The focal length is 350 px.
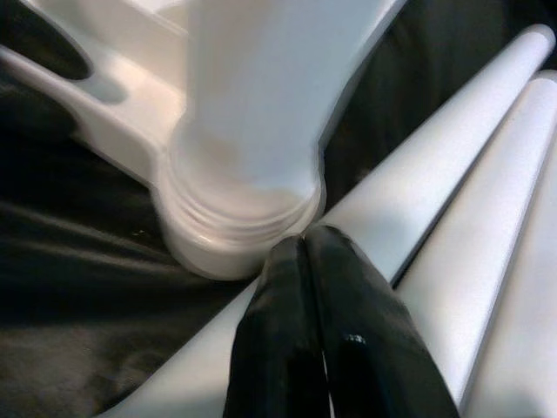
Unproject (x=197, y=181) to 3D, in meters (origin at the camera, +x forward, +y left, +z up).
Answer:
(0.099, 0.023, 0.006)

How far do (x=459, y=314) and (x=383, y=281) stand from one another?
0.176 feet

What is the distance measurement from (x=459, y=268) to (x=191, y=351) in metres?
0.091

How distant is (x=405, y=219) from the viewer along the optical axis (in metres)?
0.122

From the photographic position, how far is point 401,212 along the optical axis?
0.123 metres

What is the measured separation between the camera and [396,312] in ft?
0.207

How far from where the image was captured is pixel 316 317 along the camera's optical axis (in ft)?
0.211

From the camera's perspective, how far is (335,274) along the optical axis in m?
0.067

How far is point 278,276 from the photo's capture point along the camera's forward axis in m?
0.073

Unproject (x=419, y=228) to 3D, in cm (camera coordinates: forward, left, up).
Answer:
(12.5, -5.0, -0.9)

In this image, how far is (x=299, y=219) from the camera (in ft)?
0.357

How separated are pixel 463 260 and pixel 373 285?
2.89 inches

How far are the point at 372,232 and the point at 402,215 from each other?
0.018 metres

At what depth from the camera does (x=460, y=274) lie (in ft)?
0.386

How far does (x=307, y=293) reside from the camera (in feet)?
0.221

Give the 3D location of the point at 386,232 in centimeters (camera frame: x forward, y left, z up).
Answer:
(11.5, -3.5, -0.9)

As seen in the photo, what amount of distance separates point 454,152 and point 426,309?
0.081m
